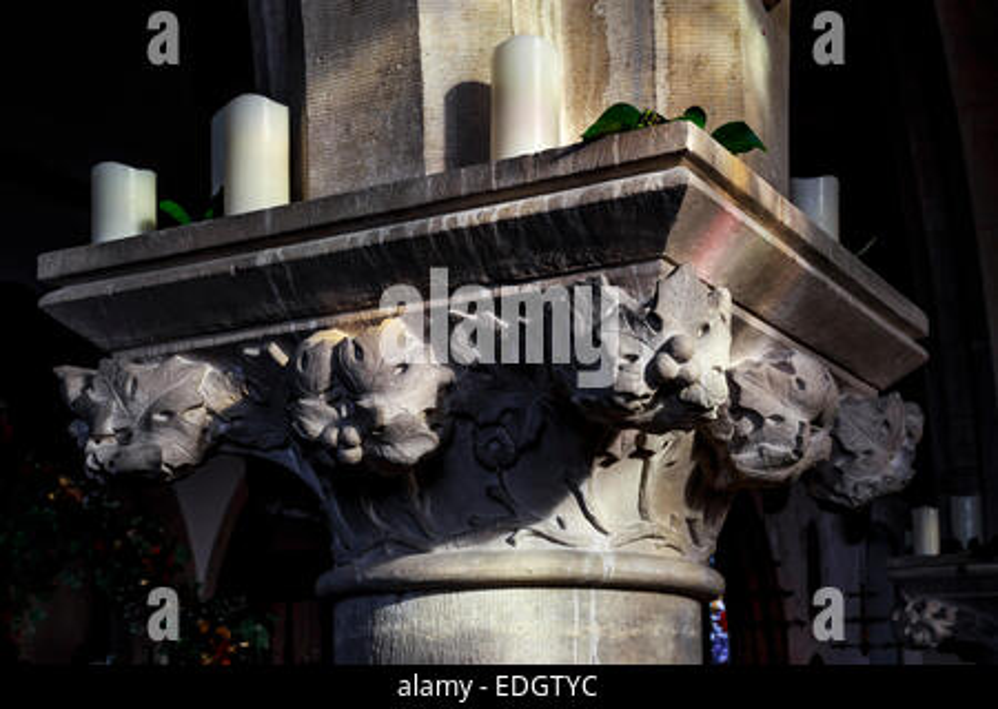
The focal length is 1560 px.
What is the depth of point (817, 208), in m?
2.232
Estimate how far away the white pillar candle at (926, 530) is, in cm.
498.8
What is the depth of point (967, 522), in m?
4.941
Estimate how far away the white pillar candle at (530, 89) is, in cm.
181.5
